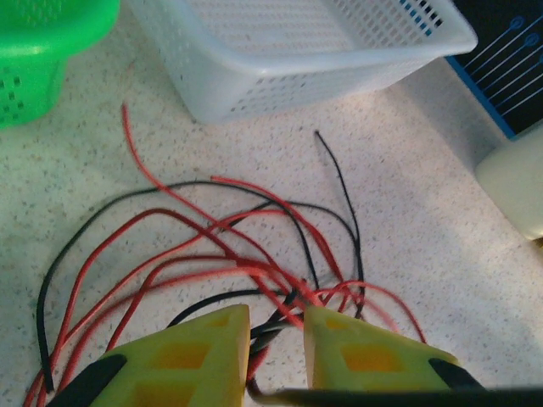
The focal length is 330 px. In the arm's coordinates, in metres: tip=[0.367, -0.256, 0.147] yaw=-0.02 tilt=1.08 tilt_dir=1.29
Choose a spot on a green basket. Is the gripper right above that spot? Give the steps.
Green basket: pixel (42, 31)
Where the gripper would land: (180, 364)
Error right in the image ≈ -0.099 m
Error up in the image ≈ 0.117 m
Image right, in the arm's axes = (cos(yaw), sin(yaw)) = (cos(-0.02), sin(-0.02)) = (1.000, -0.020)
Image up, in the arm's axes = (-sin(yaw), cos(yaw)) = (0.020, 1.000)
Move = error right · image right + error up · image up = -0.099 · (1.000, -0.020) + 0.117 · (0.020, 1.000) = (-0.097, 0.119) m
Goal = tip + move = (0.367, -0.256) + (-0.097, 0.119) = (0.270, -0.137) m
Length of the move = √((-0.097)² + 0.119²) = 0.154 m
Lined up (within 0.02 m)? 0.154 ≥ 0.02, so no
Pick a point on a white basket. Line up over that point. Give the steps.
White basket: pixel (243, 58)
Where the gripper would land: (180, 364)
Error right in the image ≈ -0.012 m (measured parallel to the ground, though from here the point appears right of the landing spot)
Error up in the image ≈ 0.138 m
Image right, in the arm's axes = (cos(yaw), sin(yaw)) = (cos(-0.02), sin(-0.02)) = (1.000, -0.020)
Image up, in the arm's axes = (-sin(yaw), cos(yaw)) = (0.020, 1.000)
Move = error right · image right + error up · image up = -0.012 · (1.000, -0.020) + 0.138 · (0.020, 1.000) = (-0.009, 0.138) m
Goal = tip + move = (0.367, -0.256) + (-0.009, 0.138) = (0.358, -0.118) m
Length of the move = √((-0.009)² + 0.138²) = 0.138 m
Lined up to begin with (within 0.02 m)? 0.138 ≥ 0.02, so no
